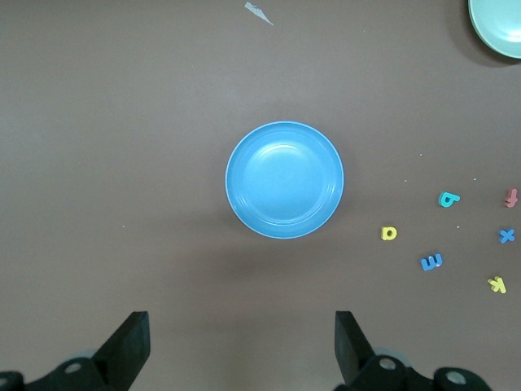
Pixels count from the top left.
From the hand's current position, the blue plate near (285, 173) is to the right.
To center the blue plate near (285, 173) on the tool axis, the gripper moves 4.8 centimeters to the right and 7.3 centimeters up.
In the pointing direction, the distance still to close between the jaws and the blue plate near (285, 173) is 38.5 centimeters.
